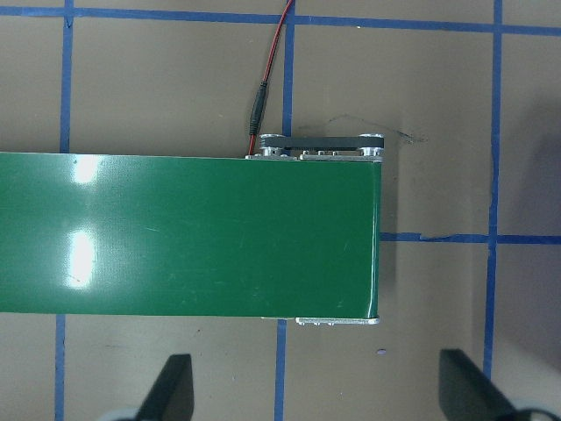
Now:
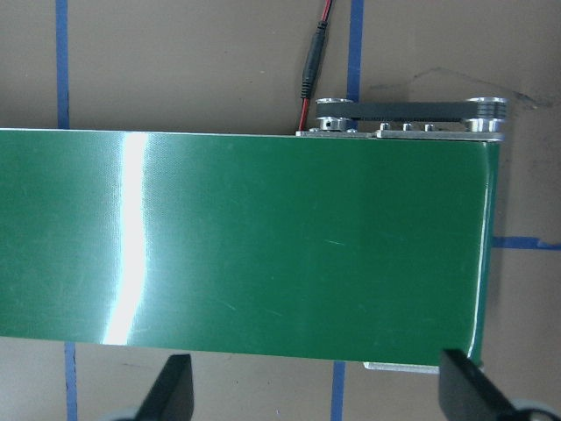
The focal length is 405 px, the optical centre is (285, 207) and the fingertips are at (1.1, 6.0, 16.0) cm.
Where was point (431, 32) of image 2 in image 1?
[340, 90]
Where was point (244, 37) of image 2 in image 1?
[207, 90]
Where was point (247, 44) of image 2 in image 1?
[209, 95]
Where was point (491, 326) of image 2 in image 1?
[391, 298]
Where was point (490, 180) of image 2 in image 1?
[376, 189]
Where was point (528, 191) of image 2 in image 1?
[410, 200]
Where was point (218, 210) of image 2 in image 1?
[183, 211]
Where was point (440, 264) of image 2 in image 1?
[346, 248]
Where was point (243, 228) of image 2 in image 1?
[202, 224]
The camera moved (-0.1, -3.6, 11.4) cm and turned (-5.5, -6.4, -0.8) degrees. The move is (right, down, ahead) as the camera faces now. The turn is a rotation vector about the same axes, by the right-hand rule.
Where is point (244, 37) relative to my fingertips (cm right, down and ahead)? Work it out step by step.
In image 1: (207, 90)
Lens distortion: small
Corrected for the turn = (207, 90) rotated by (5.5, 6.4, 0.8) degrees = (253, 48)
Parallax in y = 48 - 37 = 11 px
Pixels from centre = 48 - 207 = -159 px
Depth = (focal length * move down - pixels from centre * move ahead) / parallax = (405 * (-3.6) - (-159) * 11.4) / 11 = (-1458 - (-1812.6)) / 11 = 354.6 / 11 = 32.2 cm
Right of the camera = (x - centre x) * depth / focal length = (244 - 285) * 32.2 / 405 = -3.3 cm
Down from the camera = (y - centre y) * depth / focal length = (37 - 207) * 32.2 / 405 = -13.5 cm
Offset = (right, down, depth) - fingertips = (-3.3, -13.5, 32.2) - (1.1, 6.0, 16.0) = (-4.4, -19.5, 16.2) cm
Would closing now pinch that exact spot? no
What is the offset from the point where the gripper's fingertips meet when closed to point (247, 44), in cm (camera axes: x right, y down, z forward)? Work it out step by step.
In image 1: (209, 95)
Lens distortion: small
Corrected for the turn = (209, 95) rotated by (5.5, 6.4, 0.8) degrees = (255, 53)
Parallax in y = 53 - 44 = 9 px, too small to triangulate
Depth by eye ~ 32.3 cm
Right of the camera = (x - centre x) * depth / focal length = (247 - 285) * 32.3 / 405 = -3.0 cm
Down from the camera = (y - centre y) * depth / focal length = (44 - 207) * 32.3 / 405 = -13.0 cm
Offset = (right, down, depth) - fingertips = (-3.0, -13.0, 32.3) - (1.1, 6.0, 16.0) = (-4.1, -19.0, 16.3) cm
Would closing now pinch that exact spot? no
